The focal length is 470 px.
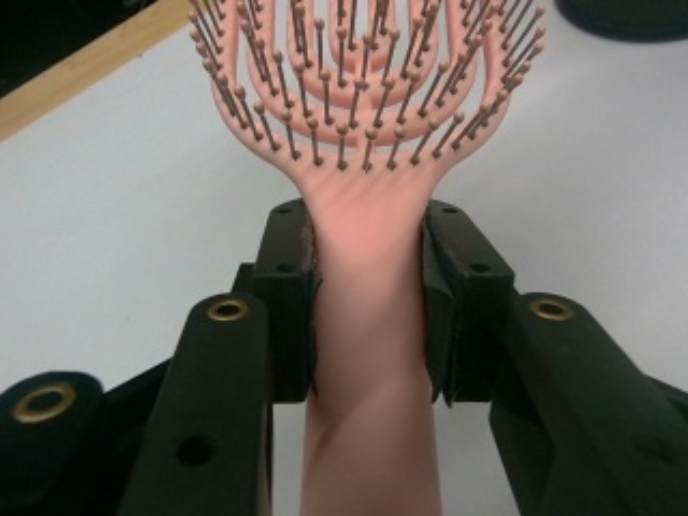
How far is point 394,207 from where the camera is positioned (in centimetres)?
9.6

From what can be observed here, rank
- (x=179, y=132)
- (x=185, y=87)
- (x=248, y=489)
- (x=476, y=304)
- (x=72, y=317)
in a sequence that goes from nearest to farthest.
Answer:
(x=248, y=489)
(x=476, y=304)
(x=72, y=317)
(x=179, y=132)
(x=185, y=87)

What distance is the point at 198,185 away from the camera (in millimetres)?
223

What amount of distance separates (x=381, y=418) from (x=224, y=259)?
0.127 m

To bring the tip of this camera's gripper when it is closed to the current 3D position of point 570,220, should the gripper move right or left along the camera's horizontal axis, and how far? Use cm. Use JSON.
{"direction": "right", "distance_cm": 7.4}

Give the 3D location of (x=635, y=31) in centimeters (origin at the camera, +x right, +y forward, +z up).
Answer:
(12.5, 20.2, 9.7)

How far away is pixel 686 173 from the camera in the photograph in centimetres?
16.8

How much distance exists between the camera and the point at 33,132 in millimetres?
282

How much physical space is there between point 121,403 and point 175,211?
0.164 m

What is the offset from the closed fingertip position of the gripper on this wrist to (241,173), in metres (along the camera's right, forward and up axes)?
(-0.056, 0.109, 0.042)

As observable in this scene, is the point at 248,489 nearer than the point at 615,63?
Yes

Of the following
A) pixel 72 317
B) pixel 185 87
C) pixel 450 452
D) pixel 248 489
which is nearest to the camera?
pixel 248 489

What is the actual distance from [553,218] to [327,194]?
10.8cm

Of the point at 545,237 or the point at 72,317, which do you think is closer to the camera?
the point at 545,237

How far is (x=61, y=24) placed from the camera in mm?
1309

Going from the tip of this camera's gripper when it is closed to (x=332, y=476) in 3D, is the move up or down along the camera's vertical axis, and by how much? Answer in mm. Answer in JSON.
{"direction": "down", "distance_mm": 38}

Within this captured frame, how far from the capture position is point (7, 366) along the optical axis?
19.2 centimetres

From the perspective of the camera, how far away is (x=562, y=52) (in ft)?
0.698

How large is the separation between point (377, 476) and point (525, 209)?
124mm

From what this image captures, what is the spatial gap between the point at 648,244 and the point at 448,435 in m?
0.093

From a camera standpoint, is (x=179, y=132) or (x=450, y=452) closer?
(x=450, y=452)

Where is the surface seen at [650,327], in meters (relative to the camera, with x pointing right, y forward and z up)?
(0.094, 0.144, -0.021)

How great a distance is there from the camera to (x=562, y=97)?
19.9 cm

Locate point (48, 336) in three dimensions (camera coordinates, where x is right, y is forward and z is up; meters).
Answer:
(-0.127, 0.196, -0.034)

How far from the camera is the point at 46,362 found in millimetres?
189

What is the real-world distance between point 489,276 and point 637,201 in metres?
0.123

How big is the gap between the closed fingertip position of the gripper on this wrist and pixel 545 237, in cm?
8.6
